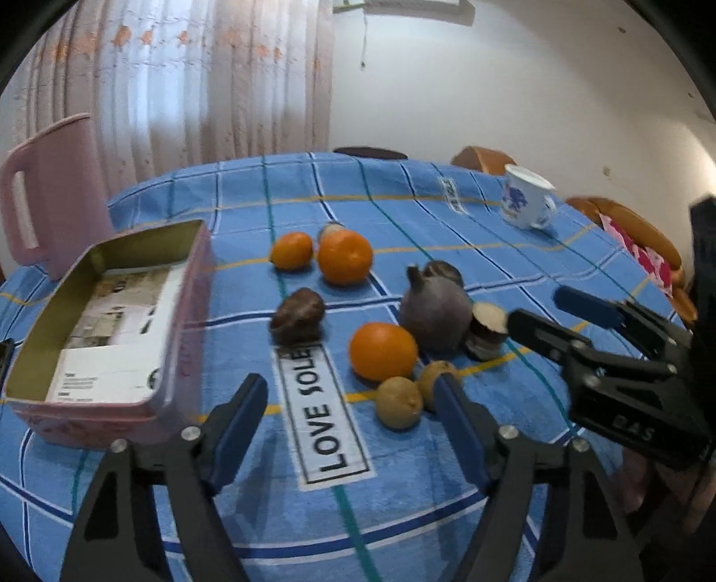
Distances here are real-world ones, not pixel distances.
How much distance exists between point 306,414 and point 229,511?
6.8 centimetres

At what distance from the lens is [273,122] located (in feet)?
4.811

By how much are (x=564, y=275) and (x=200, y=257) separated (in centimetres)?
41.8

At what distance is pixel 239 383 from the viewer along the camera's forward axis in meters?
0.149

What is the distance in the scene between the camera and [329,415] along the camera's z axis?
0.138 metres

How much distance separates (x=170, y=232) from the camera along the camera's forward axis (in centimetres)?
21.9

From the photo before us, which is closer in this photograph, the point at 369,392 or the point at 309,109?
the point at 369,392

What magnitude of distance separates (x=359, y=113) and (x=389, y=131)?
0.334m

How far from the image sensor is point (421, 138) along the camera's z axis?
210.5 cm

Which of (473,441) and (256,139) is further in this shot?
(256,139)

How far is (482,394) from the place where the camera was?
15.2 centimetres

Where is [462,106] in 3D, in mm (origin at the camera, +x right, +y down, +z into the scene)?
(998, -1783, 1807)

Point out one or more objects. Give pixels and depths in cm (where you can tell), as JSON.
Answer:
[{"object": "open pink tin", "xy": [179, 323], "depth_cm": 13.0}, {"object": "stem", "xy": [415, 277], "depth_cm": 16.6}, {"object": "blue checked tablecloth", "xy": [403, 215], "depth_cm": 36.7}, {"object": "pink jug", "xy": [49, 197]}]

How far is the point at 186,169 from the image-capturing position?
35.9 cm

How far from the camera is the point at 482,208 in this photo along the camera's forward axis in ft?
1.461

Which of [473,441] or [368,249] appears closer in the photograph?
[473,441]

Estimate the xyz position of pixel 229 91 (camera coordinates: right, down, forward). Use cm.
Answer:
(-61.1, -109.3, 96.7)

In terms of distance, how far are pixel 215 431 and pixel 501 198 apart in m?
0.588
